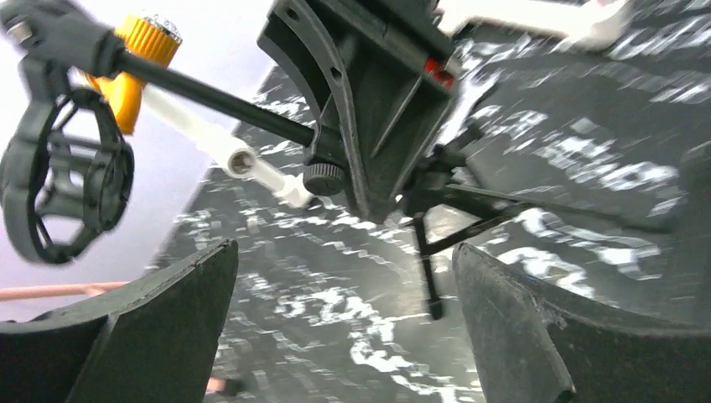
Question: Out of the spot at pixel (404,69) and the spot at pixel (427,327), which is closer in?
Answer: In the comparison between the spot at pixel (404,69) and the spot at pixel (427,327), the closer to the camera is the spot at pixel (404,69).

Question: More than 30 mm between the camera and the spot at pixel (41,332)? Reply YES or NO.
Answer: YES

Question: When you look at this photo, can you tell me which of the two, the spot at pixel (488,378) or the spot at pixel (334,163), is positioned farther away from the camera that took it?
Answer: Comparing the spot at pixel (488,378) with the spot at pixel (334,163), the object at greater depth is the spot at pixel (334,163).

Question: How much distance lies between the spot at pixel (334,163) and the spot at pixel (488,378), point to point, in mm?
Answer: The spot at pixel (334,163) and the spot at pixel (488,378) are 119 mm apart.

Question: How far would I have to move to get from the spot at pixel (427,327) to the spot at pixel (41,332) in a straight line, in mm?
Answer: The straight-line distance between the spot at pixel (427,327) and the spot at pixel (41,332) is 344 mm.

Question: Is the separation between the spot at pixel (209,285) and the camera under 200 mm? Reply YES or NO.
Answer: YES

